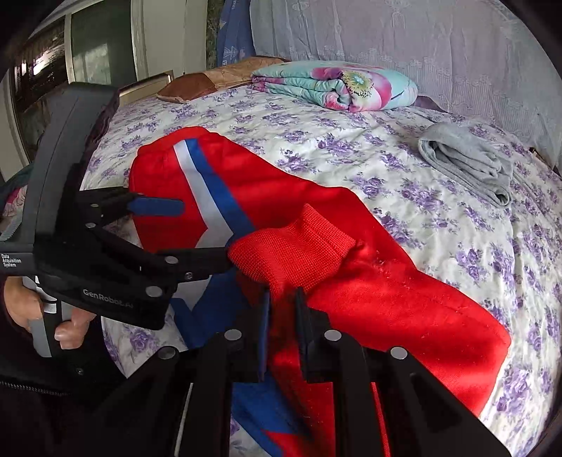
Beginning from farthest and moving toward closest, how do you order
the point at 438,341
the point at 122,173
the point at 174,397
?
the point at 122,173
the point at 438,341
the point at 174,397

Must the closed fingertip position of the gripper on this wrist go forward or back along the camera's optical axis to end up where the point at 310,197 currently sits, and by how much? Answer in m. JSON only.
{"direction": "forward", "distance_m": 0.079}

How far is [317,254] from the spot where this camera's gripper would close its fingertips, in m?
0.035

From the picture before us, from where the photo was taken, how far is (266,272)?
12.3cm

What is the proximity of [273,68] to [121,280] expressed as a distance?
0.747 meters

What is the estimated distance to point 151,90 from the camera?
1.056 m

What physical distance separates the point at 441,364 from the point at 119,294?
0.553 feet

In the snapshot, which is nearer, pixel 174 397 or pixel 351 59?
pixel 174 397

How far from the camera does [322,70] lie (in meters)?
0.419

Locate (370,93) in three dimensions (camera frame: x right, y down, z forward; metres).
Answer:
(0.213, -0.354, 0.405)

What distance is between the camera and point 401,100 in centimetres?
49.8

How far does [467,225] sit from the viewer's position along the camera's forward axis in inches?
8.06

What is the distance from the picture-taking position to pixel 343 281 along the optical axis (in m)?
0.121

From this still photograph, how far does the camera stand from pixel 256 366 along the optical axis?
6.5 cm

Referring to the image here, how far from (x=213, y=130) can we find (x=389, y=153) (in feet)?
1.045

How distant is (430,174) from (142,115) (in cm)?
79.4

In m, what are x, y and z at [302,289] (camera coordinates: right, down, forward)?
(0.010, 0.026, 0.113)

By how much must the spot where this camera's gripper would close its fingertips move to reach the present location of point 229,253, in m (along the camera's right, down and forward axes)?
(-0.034, -0.028, 0.002)

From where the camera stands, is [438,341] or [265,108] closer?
[438,341]

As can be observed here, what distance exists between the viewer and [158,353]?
0.062m

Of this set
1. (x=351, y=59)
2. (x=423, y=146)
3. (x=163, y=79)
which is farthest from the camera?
(x=163, y=79)

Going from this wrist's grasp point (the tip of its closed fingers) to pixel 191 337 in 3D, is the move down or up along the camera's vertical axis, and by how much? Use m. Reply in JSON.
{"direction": "down", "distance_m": 0.028}

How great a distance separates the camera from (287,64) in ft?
1.765

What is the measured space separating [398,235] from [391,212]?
0.037 meters

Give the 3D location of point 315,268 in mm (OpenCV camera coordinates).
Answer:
(20, 17, 130)

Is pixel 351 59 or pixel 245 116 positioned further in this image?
pixel 351 59

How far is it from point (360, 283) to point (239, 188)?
156mm
